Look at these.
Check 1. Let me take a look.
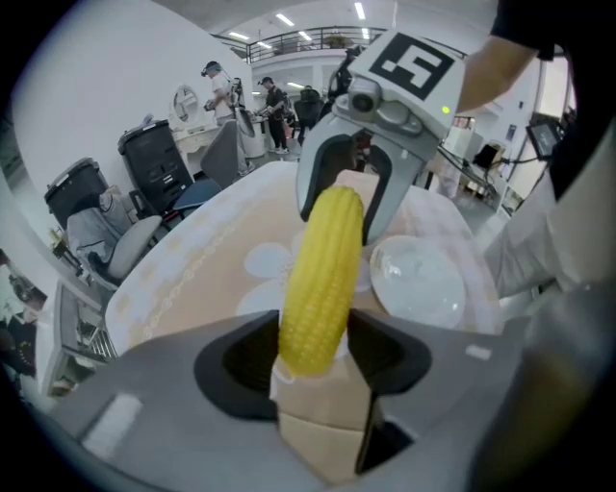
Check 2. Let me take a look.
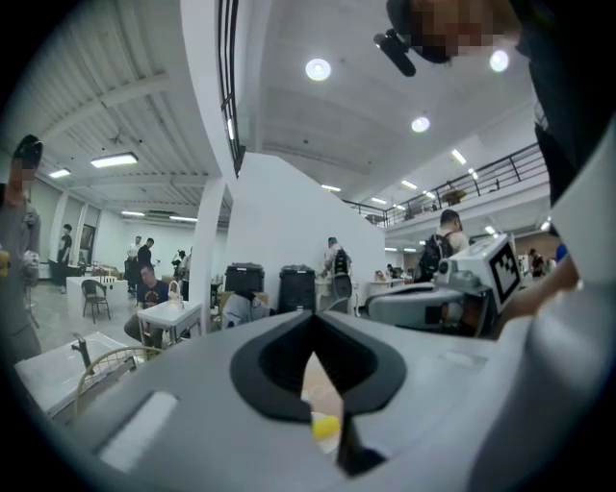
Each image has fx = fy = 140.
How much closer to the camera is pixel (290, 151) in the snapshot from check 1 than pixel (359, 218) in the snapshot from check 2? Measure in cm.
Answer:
79.9 cm
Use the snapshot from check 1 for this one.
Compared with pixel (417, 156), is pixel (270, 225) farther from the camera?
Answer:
Yes
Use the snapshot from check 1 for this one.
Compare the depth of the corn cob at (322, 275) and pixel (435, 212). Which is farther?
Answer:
Pixel (435, 212)
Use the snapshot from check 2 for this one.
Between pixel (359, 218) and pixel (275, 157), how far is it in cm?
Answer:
279.5 cm
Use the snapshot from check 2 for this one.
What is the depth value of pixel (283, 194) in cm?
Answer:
324.9 cm
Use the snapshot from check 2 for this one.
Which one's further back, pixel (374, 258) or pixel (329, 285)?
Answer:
Pixel (374, 258)
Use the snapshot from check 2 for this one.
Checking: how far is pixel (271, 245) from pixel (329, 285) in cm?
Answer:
144.6 cm
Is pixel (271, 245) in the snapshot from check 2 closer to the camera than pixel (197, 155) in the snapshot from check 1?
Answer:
No
